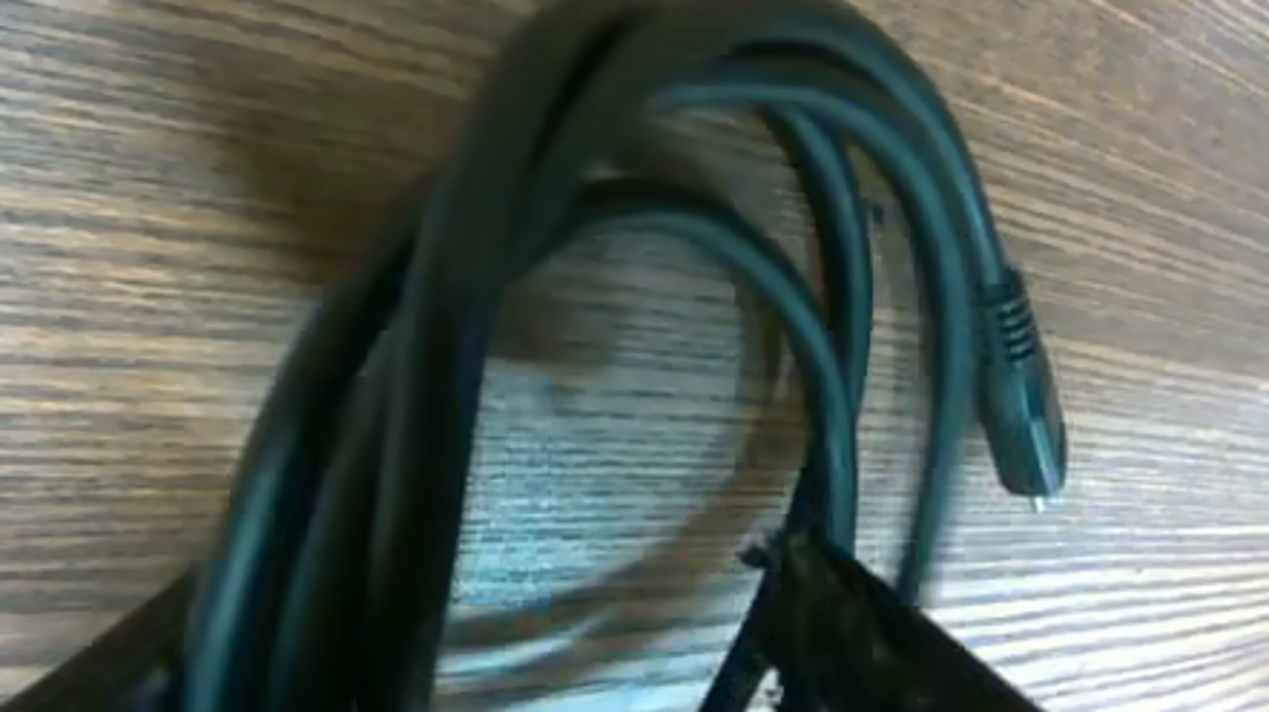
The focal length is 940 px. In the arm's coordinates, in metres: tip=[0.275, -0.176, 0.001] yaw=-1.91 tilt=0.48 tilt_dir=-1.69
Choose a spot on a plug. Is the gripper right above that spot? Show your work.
Plug: pixel (1020, 406)
Where the gripper would land: (485, 501)
Gap right in the image ~ 0.083 m
Gap up in the image ~ -0.004 m
Image right, in the arm's axes = (cos(yaw), sin(yaw)) = (cos(-1.91), sin(-1.91)) = (-0.333, -0.943)
Image up, in the arm's axes = (-sin(yaw), cos(yaw)) = (0.943, -0.333)
Move = gap right * image right + gap up * image up = 0.083 * (-0.333, -0.943) + (-0.004) * (0.943, -0.333) = (-0.031, -0.077) m
New position = tip + move = (0.275, -0.176) + (-0.031, -0.077) = (0.244, -0.253) m
Length of the move = sqrt((-0.031)**2 + (-0.077)**2) = 0.083 m
Lined up (within 0.02 m)? 0.083 >= 0.02, so no
